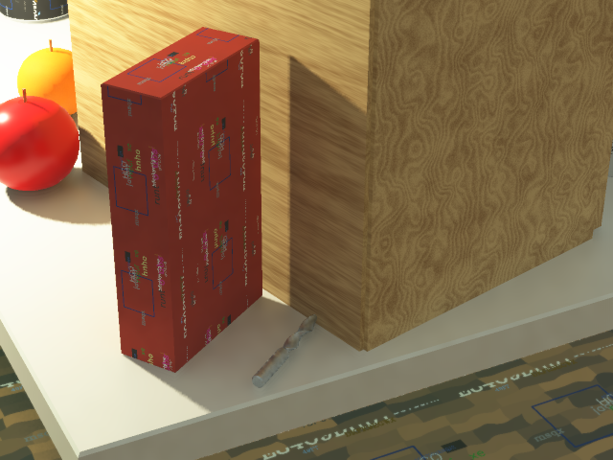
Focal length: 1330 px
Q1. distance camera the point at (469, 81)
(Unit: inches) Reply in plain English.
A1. Looks like 30.3 inches.

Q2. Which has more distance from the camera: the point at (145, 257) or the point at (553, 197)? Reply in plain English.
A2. That's the point at (553, 197).

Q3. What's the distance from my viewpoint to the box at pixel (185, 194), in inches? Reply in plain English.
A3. Maybe 29.2 inches.

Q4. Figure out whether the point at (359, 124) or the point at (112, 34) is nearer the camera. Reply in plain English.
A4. That's the point at (359, 124).

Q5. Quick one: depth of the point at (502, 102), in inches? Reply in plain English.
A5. It's about 31.4 inches away.

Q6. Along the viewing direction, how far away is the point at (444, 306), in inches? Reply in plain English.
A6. About 33.1 inches.

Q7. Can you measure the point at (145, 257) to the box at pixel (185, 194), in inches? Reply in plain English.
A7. Somewhere around 1.7 inches.

